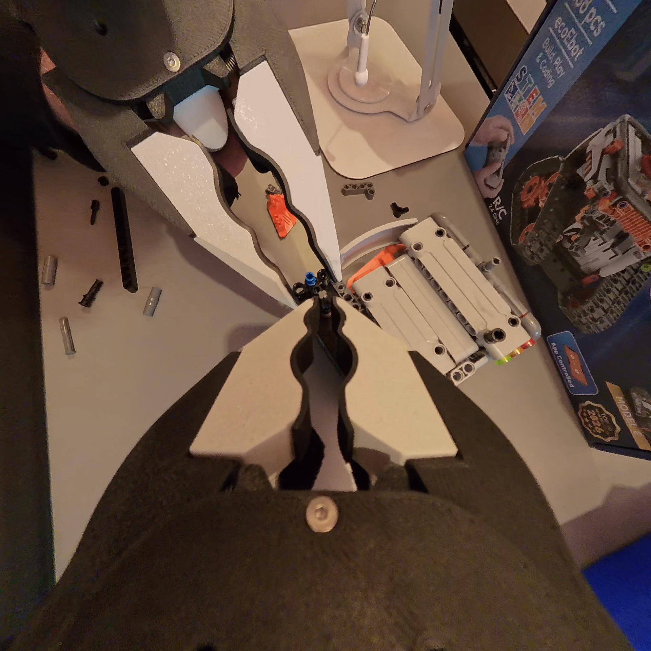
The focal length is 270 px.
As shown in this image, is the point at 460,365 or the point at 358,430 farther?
the point at 460,365

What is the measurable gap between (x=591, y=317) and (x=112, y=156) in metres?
0.311

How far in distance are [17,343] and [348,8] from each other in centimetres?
46.0

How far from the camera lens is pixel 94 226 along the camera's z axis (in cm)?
24.5

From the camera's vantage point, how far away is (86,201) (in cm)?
25.1

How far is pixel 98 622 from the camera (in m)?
0.038

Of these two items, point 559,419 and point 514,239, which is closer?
point 559,419

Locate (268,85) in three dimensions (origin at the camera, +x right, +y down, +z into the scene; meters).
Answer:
(-0.025, -0.103, 0.118)

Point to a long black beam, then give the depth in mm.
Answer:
(123, 239), 239 mm

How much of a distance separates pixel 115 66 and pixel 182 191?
0.045 m

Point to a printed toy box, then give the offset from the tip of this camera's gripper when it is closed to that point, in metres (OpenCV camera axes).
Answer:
(581,246), offset (0.190, -0.044, 0.051)

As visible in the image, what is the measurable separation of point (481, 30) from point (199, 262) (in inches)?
19.22

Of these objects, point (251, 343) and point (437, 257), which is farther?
point (437, 257)

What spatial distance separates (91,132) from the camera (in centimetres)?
11.0

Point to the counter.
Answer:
(141, 370)

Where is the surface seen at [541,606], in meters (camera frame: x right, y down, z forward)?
(0.031, 0.041, 0.040)

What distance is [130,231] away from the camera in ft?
0.808

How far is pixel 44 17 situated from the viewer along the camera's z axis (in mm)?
95

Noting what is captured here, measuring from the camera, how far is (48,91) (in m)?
0.159

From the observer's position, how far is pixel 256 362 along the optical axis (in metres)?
0.089
